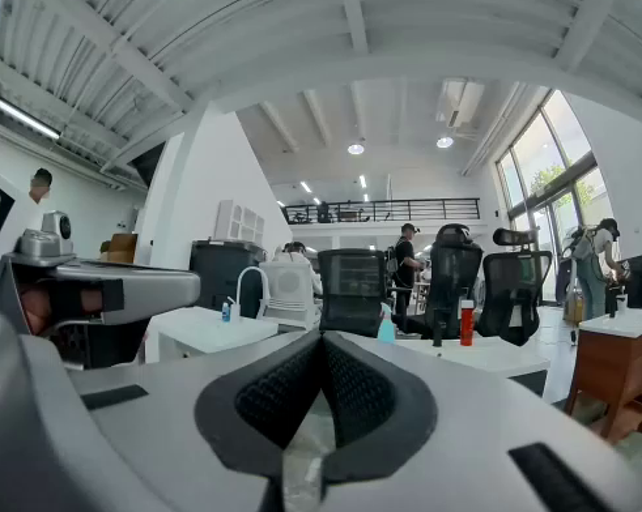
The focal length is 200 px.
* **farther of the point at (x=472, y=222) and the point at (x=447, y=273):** the point at (x=472, y=222)
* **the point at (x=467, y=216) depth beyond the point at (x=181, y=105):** 369 cm
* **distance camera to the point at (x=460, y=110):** 344 cm
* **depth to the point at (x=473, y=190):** 511 cm
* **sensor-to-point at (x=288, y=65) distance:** 121 cm
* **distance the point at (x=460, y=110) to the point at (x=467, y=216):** 308 cm
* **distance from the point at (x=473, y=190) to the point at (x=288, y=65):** 647 cm
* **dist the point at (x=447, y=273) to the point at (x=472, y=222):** 539 cm
